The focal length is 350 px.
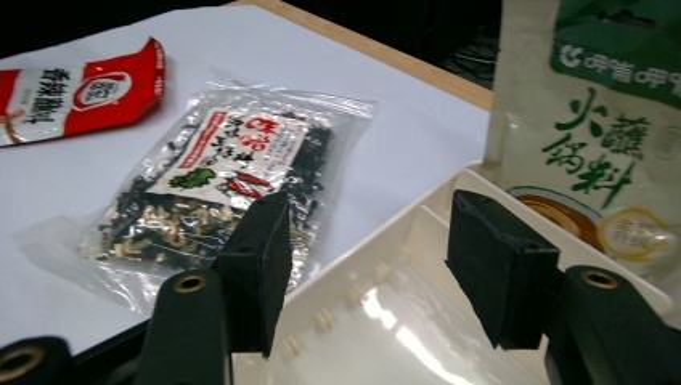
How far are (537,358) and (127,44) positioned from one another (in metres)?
0.59

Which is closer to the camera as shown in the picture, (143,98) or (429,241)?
(429,241)

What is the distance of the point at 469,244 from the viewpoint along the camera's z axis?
87 millimetres

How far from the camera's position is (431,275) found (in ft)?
0.78

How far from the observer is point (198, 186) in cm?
26.8

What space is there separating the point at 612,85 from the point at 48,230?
378 mm

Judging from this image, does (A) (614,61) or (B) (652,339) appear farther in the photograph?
(A) (614,61)

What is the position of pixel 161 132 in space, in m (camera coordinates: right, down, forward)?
(-0.184, -0.062, 0.357)

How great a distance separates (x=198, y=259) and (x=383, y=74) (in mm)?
316

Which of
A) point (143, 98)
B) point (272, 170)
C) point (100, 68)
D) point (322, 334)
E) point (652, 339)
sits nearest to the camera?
point (652, 339)

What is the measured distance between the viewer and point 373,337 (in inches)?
8.55

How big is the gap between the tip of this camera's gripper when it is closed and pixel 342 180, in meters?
0.20

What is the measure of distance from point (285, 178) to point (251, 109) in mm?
105

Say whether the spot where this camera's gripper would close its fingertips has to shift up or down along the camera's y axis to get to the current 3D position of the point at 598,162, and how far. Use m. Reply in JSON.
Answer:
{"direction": "up", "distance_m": 0.023}

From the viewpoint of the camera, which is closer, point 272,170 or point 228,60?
point 272,170

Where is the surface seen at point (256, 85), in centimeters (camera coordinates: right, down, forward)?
(-10.0, -12.8, 41.6)

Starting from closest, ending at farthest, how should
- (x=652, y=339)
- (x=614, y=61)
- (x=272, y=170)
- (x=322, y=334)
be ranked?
(x=652, y=339), (x=614, y=61), (x=322, y=334), (x=272, y=170)

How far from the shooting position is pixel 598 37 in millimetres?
173

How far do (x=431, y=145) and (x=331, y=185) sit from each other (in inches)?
4.44

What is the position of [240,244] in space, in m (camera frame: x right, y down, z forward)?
(-0.021, 0.011, 0.073)

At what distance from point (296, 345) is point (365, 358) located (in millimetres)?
42

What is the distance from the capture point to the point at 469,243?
87mm

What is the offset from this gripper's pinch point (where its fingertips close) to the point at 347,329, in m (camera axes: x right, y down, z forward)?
(-0.004, 0.080, 0.107)

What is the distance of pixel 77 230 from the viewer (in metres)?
0.25

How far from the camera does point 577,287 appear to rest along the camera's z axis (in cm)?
6.3

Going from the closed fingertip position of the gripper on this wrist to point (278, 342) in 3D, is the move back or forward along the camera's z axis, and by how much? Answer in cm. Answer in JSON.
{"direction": "forward", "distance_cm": 8.4}

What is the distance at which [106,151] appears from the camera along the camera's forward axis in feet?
1.10
